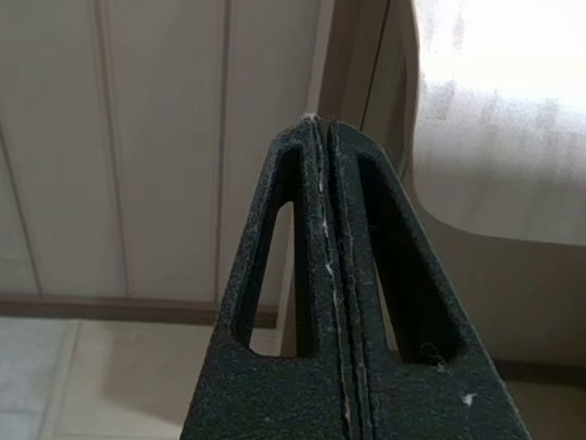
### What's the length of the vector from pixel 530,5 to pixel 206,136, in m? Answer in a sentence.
Measured in 3D, the distance from pixel 530,5 to pixel 206,136 is 0.55 m.

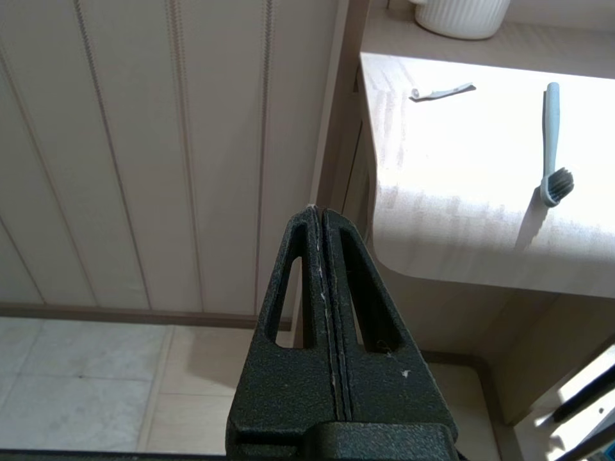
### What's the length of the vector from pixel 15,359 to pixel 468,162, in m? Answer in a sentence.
Measured in 3D, the distance from pixel 15,359 to pixel 468,162 is 1.16 m.

